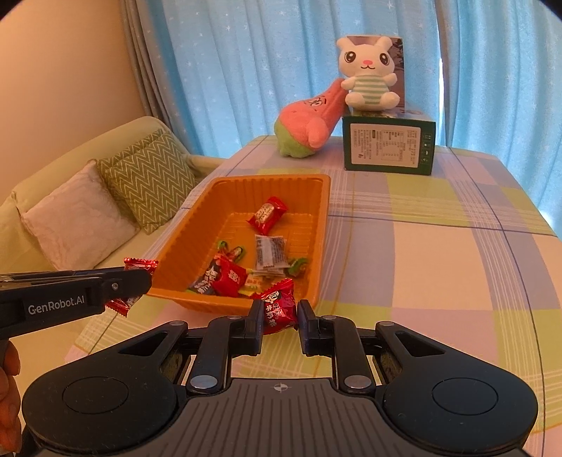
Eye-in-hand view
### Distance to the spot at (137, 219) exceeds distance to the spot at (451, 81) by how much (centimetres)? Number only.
56.1

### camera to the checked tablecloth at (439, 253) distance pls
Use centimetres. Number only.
34.6

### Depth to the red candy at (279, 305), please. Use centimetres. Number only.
14.0

